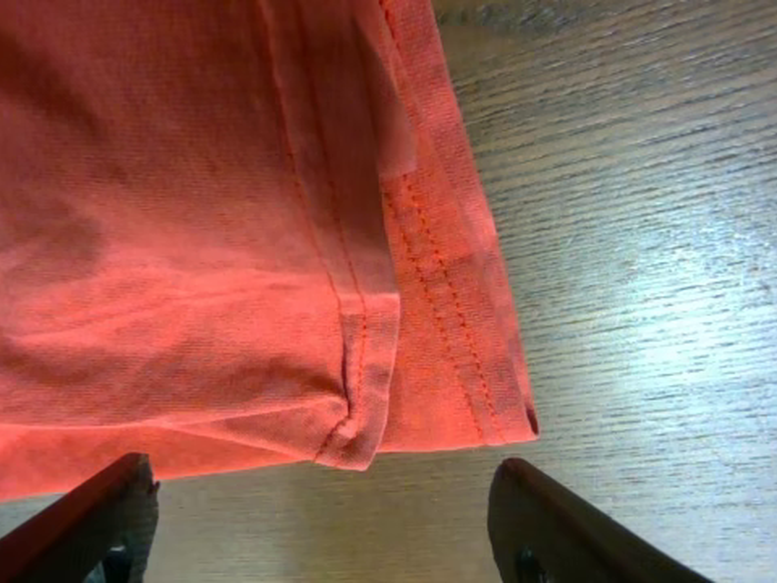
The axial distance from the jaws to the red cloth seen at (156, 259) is 4 cm.
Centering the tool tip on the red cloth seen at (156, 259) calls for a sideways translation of 4 cm to the left.
